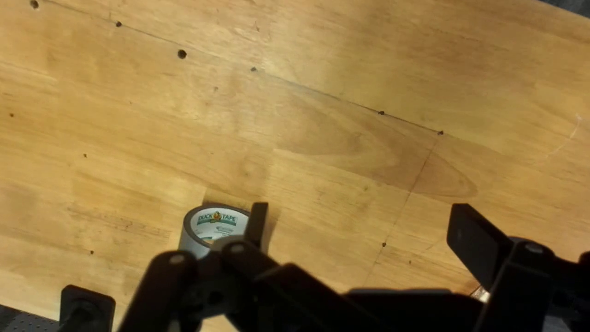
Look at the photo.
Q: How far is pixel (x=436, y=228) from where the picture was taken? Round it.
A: 41 centimeters
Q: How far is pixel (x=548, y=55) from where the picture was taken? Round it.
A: 33 centimeters
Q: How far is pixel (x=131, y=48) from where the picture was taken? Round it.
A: 36 centimeters
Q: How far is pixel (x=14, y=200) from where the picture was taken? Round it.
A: 45 centimeters
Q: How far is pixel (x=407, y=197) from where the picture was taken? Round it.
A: 40 centimeters
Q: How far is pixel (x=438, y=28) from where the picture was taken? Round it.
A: 33 centimeters
